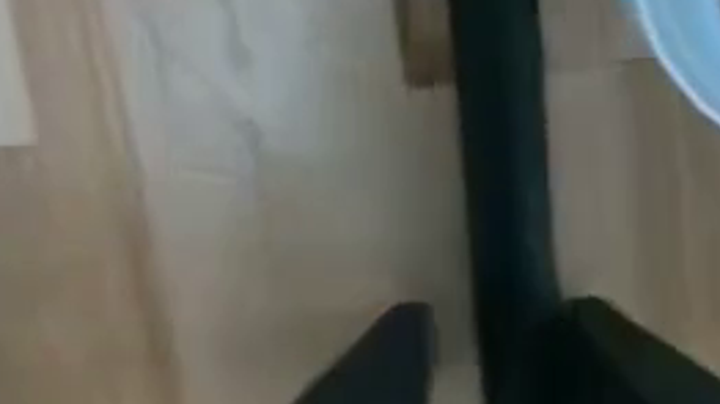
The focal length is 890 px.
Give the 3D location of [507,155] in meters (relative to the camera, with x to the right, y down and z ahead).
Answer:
(0.014, -0.004, 0.083)

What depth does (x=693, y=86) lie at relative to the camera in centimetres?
7.8

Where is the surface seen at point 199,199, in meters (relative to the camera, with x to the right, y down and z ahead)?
(-0.015, 0.000, 0.088)

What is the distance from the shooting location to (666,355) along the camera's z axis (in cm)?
8.4

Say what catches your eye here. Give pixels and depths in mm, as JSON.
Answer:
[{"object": "dark pen", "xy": [490, 64], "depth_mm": 81}]

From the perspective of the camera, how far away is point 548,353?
0.088 m

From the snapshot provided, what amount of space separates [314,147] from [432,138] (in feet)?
0.037

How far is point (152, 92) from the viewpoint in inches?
3.41

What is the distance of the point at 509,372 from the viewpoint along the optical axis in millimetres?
88

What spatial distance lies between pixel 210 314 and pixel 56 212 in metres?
0.018

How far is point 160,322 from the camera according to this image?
92 millimetres

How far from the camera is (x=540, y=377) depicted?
0.088 metres

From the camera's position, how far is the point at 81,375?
0.313 ft

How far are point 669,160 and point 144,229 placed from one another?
0.052m
